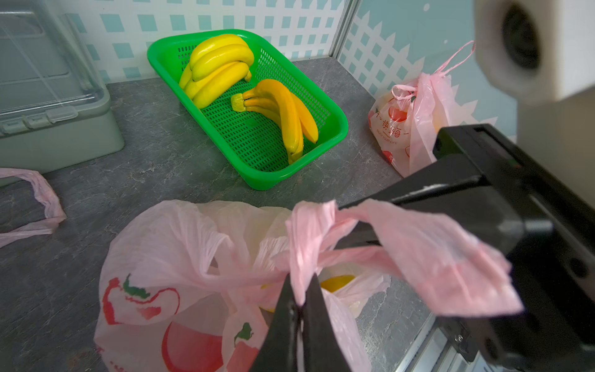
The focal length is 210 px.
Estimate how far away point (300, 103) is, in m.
0.466
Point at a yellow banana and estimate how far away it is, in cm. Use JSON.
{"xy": [236, 52], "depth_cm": 45.0}
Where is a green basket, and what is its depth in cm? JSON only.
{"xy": [244, 135], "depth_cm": 46.8}
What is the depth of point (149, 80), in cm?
48.0
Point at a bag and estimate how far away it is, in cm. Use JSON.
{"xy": [407, 115], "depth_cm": 47.2}
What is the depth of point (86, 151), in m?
0.324
